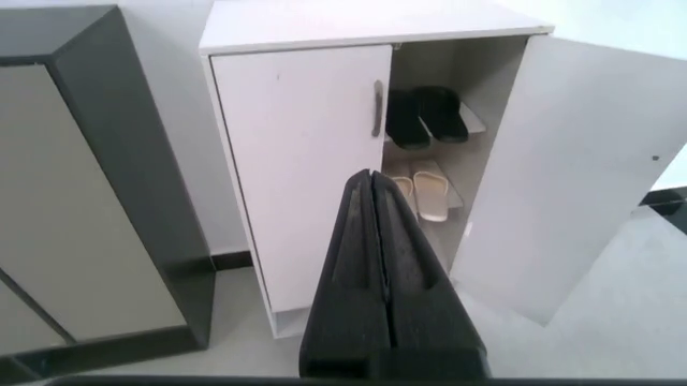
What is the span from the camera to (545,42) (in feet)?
1.657

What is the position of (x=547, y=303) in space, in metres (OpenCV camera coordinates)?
(0.447, 0.232, 0.762)

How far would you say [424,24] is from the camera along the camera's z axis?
49.7 centimetres

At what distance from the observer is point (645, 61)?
0.450 meters

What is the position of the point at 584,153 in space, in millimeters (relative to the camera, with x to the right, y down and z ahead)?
(382, -68, 554)

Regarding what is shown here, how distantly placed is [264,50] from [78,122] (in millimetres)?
259

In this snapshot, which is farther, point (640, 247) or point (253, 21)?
point (640, 247)

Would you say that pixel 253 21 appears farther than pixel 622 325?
No

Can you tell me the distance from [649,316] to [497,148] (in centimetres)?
84.4

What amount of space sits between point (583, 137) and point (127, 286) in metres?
0.837

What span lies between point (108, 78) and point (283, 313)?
2.201 feet

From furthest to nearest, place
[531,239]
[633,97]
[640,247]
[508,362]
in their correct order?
[640,247], [508,362], [531,239], [633,97]

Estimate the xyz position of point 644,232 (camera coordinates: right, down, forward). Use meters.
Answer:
(1.051, 0.122, 1.218)

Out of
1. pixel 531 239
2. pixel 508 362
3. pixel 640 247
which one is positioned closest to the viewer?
pixel 531 239

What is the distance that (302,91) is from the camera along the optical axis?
0.483m

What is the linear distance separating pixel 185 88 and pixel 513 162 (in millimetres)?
653

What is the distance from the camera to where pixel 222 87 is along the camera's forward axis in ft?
1.502

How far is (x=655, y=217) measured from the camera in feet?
4.155

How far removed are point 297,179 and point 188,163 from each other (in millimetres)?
383

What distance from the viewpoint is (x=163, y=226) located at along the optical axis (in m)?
0.697

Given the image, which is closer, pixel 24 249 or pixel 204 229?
pixel 24 249

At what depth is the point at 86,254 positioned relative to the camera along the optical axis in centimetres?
60.5

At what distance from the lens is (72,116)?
1.467 ft
